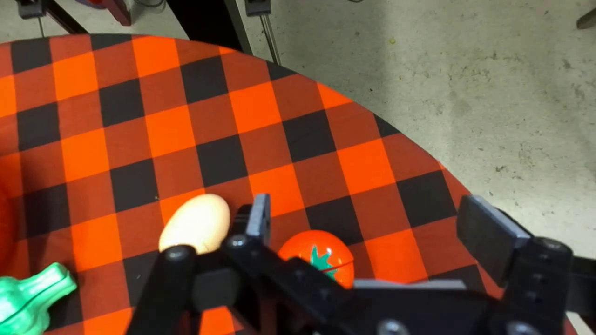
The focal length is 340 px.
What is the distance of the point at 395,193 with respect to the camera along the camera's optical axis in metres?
0.29

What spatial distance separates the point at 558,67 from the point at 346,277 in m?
1.23

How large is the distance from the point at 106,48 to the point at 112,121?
3.04 inches

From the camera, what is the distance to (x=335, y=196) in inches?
11.76

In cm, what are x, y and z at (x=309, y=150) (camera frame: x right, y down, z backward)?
(1.1, -1.6, -30.9)

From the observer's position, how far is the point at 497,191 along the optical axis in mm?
1039

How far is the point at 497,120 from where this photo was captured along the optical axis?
1.07 metres

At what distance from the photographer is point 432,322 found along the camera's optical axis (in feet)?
0.28

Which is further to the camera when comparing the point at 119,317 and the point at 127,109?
the point at 127,109

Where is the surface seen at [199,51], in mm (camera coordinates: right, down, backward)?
(-96, -115, -335)

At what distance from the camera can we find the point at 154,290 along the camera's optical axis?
0.303ft

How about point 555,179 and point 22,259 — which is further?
point 555,179

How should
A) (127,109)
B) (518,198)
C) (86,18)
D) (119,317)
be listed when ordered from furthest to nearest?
(86,18) > (518,198) > (127,109) > (119,317)

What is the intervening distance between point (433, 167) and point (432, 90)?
902 millimetres

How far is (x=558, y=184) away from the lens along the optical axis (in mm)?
1030

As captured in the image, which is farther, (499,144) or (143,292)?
(499,144)

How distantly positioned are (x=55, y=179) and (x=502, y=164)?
44.34 inches

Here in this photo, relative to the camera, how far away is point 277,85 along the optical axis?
324 millimetres

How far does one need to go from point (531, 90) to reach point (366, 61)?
52.4 cm

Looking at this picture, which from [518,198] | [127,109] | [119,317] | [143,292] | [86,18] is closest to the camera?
[143,292]

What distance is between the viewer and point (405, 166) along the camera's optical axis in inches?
11.73

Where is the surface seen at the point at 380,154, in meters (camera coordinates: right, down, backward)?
(0.073, -0.012, -0.302)

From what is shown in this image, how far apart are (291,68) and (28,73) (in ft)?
2.90
